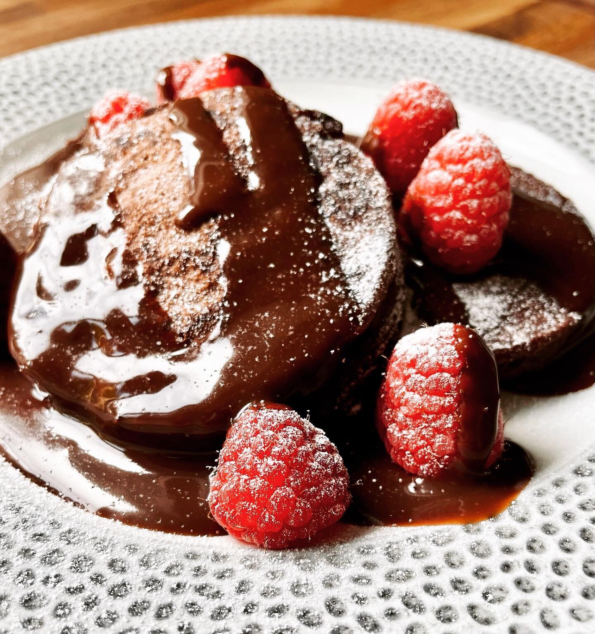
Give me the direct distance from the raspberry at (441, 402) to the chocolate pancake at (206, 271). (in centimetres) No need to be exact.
5 centimetres
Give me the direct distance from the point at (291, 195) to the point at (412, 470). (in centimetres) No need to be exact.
5 centimetres
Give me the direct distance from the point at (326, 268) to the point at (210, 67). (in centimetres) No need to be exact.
6 centimetres
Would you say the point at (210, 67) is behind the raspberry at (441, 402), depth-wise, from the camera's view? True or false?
true
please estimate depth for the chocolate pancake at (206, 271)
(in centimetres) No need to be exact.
17 centimetres
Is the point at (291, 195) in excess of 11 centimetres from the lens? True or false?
true
